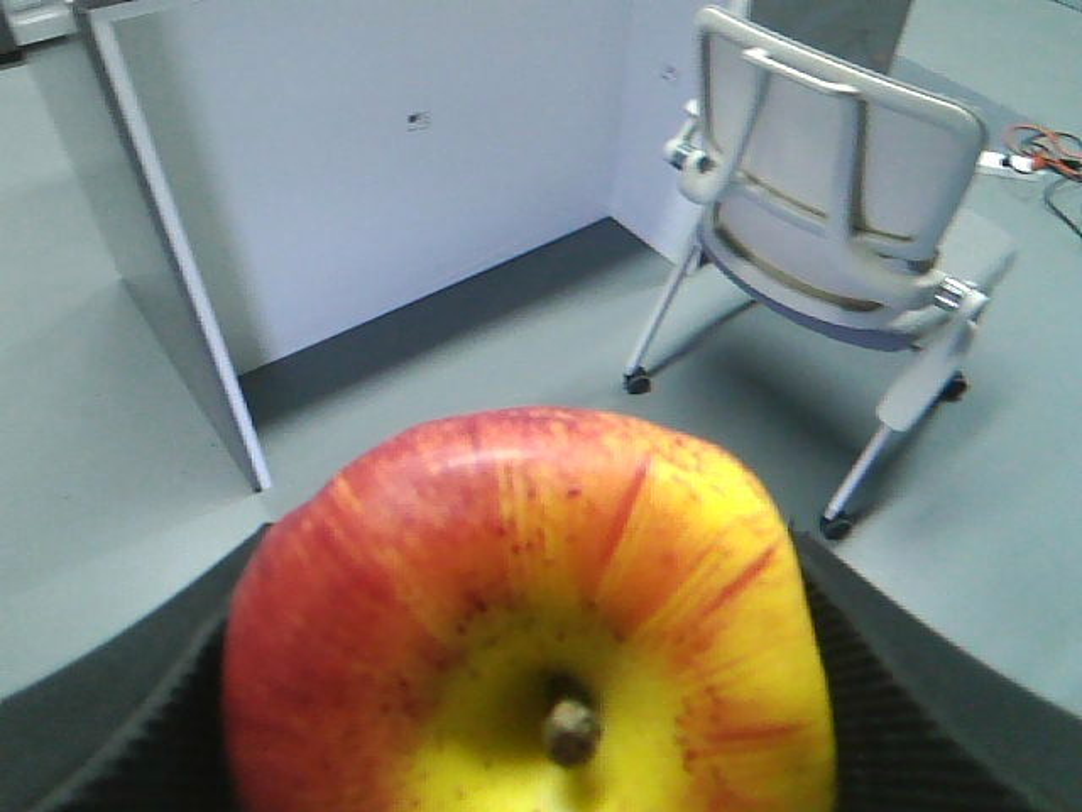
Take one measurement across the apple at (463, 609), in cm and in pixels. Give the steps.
True size ≈ 6.2 cm
Edges: (230, 609), (807, 609)
Size in the image = 807 - 230 = 577 px
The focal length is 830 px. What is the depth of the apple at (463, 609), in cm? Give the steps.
Depth = focal length · true size / size in the image = 830 · 6.2 / 577 = 8.9 cm
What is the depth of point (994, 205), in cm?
230.9
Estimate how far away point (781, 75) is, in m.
1.075
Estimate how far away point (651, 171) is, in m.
2.056
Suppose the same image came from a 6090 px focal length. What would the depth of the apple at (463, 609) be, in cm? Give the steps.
Depth = focal length · true size / size in the image = 6090 · 6.2 / 577 = 65.4 cm
